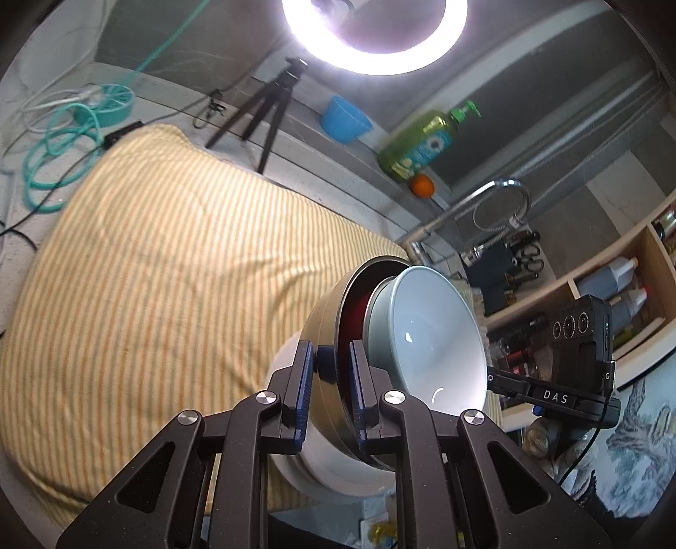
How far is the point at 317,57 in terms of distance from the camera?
0.254m

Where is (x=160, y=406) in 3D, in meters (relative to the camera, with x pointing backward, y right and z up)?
(-0.153, -0.135, -0.099)

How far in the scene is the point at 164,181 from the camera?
23.9 centimetres

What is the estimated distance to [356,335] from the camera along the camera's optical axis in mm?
125

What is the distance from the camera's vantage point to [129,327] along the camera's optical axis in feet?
0.533

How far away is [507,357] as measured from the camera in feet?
2.284

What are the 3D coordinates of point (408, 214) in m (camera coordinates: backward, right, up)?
(-0.651, 0.199, 0.175)

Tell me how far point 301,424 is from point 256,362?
0.167 m

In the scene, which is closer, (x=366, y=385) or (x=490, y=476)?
(x=490, y=476)

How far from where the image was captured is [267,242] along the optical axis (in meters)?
0.304

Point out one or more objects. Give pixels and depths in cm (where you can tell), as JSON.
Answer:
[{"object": "tripod", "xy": [265, 110], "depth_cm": 35.1}, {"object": "ring light", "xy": [375, 38]}, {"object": "blue tub", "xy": [344, 120], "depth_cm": 43.2}, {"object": "orange", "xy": [422, 186], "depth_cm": 60.9}, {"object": "green soap bottle", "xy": [422, 145], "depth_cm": 48.9}, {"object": "metal bowl", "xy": [327, 312], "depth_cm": 12.6}]

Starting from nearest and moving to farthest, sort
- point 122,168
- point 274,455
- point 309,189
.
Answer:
point 274,455 < point 122,168 < point 309,189

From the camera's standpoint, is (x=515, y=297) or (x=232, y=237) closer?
(x=232, y=237)

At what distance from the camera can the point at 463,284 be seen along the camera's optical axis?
2.203 feet

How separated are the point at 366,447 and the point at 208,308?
0.199 meters

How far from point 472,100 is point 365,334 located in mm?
701

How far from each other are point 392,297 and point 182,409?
18.2 cm

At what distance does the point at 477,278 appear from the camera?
73.0cm
